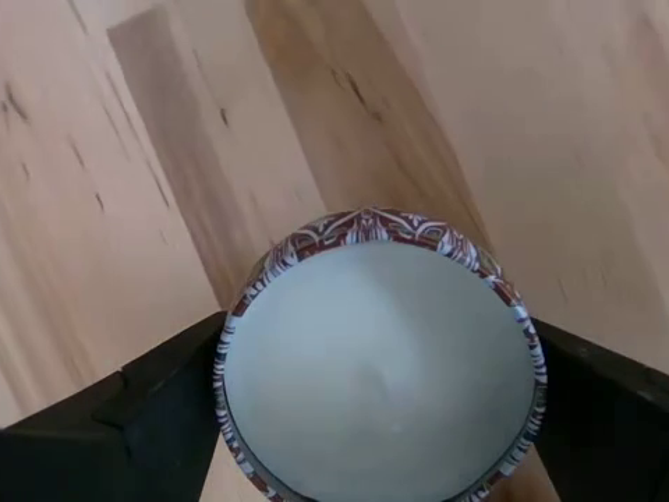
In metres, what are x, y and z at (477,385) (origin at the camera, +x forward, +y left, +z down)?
(0.084, -0.027, 0.025)

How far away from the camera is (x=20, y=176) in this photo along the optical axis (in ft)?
0.479

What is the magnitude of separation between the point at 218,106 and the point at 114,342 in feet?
0.276

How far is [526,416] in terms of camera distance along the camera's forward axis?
8.5cm

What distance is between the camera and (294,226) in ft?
0.473

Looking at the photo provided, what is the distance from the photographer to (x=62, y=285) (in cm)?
14.8

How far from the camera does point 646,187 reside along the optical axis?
0.139m

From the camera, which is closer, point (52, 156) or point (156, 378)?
point (156, 378)

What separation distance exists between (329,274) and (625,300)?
0.366 feet

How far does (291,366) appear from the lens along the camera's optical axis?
0.277 ft

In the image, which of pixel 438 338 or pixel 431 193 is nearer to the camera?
pixel 438 338

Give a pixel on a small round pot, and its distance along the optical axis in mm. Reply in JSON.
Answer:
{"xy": [378, 371], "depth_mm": 85}

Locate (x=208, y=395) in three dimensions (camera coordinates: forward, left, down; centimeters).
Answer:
(8.6, 2.4, 2.8)

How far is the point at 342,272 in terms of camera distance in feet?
0.265

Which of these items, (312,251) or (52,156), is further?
(52,156)

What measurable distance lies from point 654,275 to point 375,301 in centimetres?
11.0

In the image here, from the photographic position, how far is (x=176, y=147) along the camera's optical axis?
14.4cm

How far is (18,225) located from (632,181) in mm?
197
